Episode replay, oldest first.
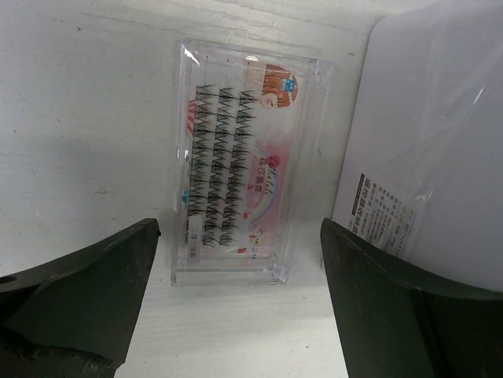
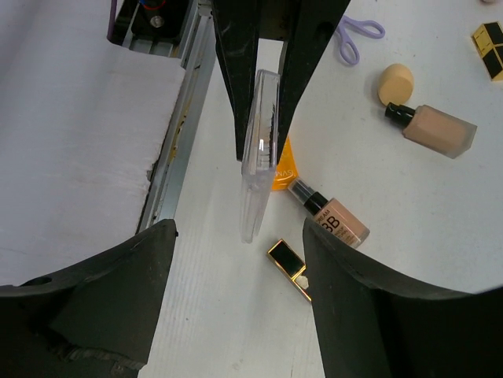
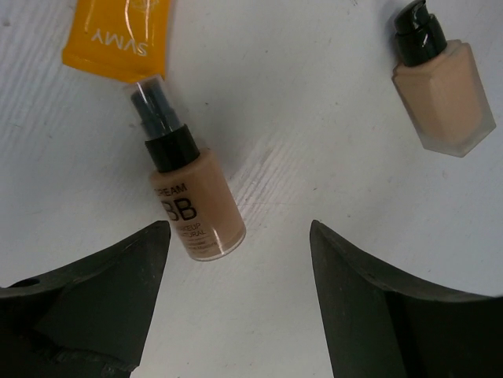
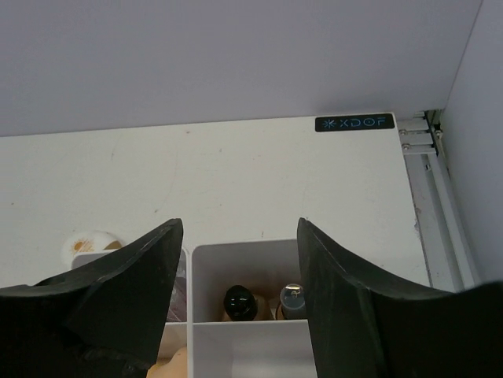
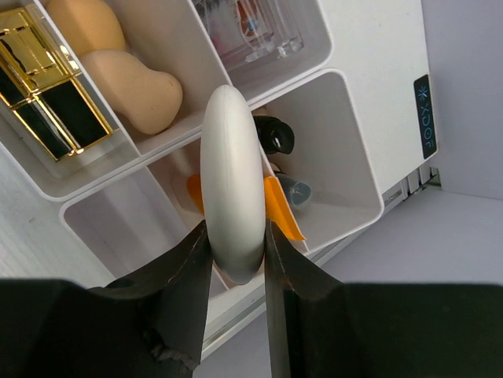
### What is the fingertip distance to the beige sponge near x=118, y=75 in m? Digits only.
0.103

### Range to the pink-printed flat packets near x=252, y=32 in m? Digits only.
0.153

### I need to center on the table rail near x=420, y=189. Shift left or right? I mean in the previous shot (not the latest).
right

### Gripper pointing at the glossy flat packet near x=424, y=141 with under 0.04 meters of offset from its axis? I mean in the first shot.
no

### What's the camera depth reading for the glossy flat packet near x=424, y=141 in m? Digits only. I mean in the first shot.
0.111

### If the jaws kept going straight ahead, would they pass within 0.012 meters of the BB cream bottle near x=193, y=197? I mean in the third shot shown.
no

